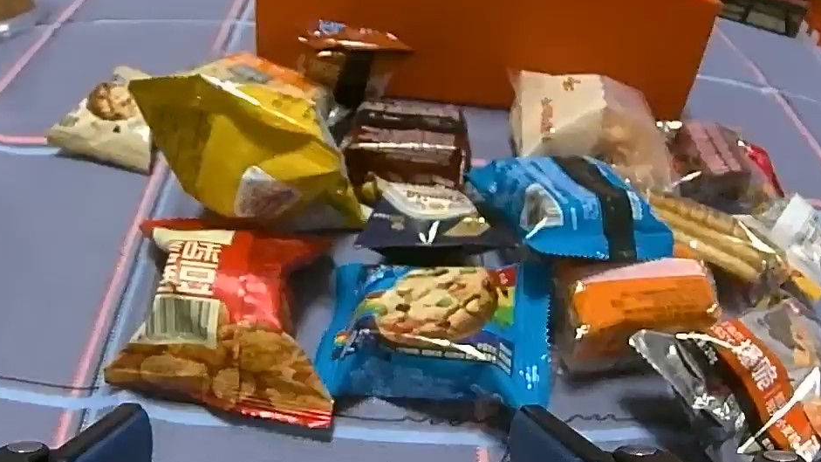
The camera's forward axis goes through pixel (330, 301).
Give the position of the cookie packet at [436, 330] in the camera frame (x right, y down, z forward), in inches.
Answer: [1.4, 1.0, 9.0]
